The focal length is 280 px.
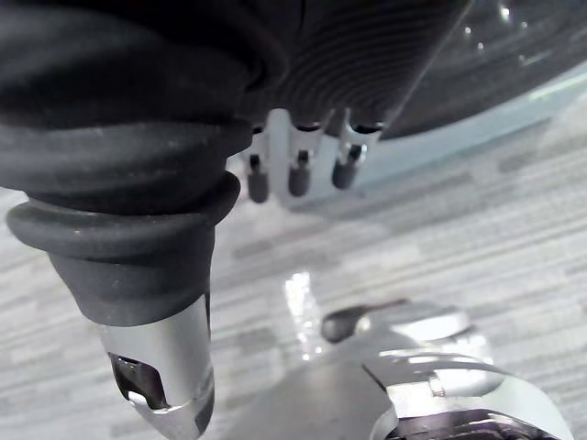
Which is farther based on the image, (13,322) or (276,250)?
(13,322)

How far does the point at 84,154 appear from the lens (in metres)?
0.040

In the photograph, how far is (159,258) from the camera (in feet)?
0.194

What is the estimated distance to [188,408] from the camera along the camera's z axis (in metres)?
0.087

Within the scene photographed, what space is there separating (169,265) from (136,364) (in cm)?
3.2

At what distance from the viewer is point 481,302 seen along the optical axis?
0.531 metres

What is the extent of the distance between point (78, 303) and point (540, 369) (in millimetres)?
710

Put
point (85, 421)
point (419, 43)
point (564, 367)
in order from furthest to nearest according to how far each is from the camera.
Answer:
point (85, 421) → point (564, 367) → point (419, 43)

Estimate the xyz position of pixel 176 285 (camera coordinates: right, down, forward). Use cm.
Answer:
(-2.7, 1.4, 6.9)

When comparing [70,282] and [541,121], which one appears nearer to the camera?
[70,282]

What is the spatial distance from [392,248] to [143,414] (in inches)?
22.03

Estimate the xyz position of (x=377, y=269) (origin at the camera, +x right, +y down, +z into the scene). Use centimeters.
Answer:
(19.4, 8.4, 57.8)

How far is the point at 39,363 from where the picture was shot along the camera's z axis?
727 millimetres

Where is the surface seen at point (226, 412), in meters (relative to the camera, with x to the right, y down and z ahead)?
(-0.127, 0.400, 0.602)

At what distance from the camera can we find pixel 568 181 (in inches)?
21.01

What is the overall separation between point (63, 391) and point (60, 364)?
6.9cm

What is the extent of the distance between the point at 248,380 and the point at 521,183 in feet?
2.285

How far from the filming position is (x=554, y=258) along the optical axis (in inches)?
20.38

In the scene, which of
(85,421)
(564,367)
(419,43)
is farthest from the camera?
(85,421)

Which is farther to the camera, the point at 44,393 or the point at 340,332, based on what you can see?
the point at 44,393

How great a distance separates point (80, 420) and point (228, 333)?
0.450 meters

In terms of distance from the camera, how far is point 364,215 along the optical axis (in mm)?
601

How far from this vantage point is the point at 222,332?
0.629 m
